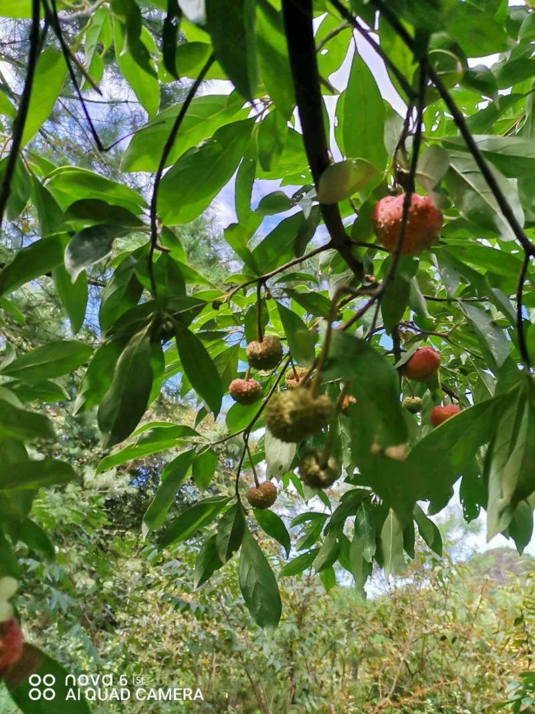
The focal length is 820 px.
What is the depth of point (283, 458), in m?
0.61
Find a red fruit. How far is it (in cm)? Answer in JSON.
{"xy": [415, 223], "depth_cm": 38.3}
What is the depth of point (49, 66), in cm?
45.4
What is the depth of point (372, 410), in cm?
30.6
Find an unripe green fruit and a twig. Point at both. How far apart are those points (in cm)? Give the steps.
Unripe green fruit: pixel (298, 414), depth ≈ 30.8 cm
Twig: pixel (163, 165), depth ≈ 40.3 cm
Gap in the image plane ≈ 13.2 cm
Depth gap = 40.3 − 30.8 = 9.5 cm
Straight-line distance = √(gap in the image plane² + depth gap²) = √(13.2² + 9.5²) = 16.3 cm
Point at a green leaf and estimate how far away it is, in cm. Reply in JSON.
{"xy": [188, 134], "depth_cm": 50.7}
